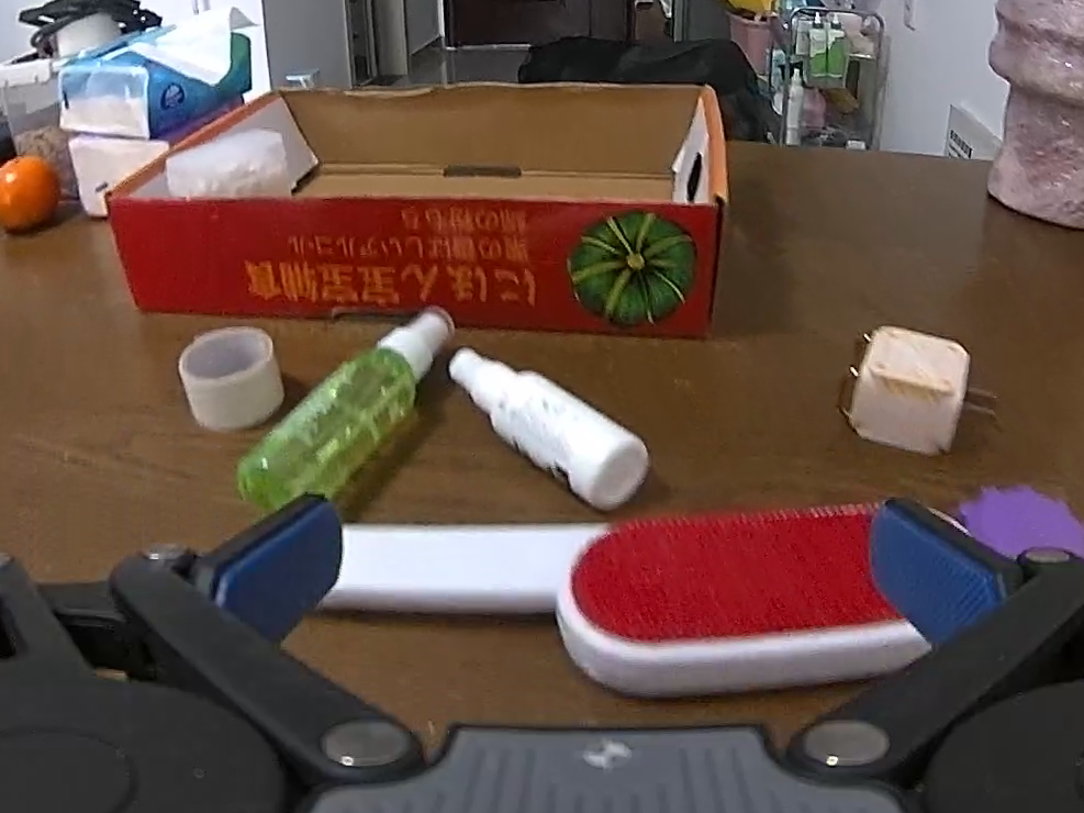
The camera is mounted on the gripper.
If the pink vase at <1074, 68> slides left in the image, does the sideways gap between it and the white plug adapter at <909, 389> get smaller? Return JSON.
Answer:
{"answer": "yes"}
Tap the purple disc at <1025, 521> on its side farthest from the green spray bottle at <338, 425>. Does it scoot right or left as the camera sees it? Return JSON.
Answer:
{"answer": "left"}
Between saying the pink vase at <1074, 68> is on the photo's right and saying it is on the photo's left, which is accurate, the second or the first? Return JSON.
Answer:
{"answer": "the first"}
In image terms, which way, left or right, should the gripper shift to go from the white plug adapter at <909, 389> over to the white spray bottle at <552, 425>? Return JSON.
Answer:
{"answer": "left"}
Which side of the red lint brush at <717, 590>, right or left from the camera's view, is nearer to the purple disc at <1025, 521> for a hand to reach in? Return JSON.
Answer:
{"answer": "right"}
If you cut the photo in half but wanted to keep the red lint brush at <717, 590>, which half would you throw away, right or left? Return JSON.
Answer:
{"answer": "left"}
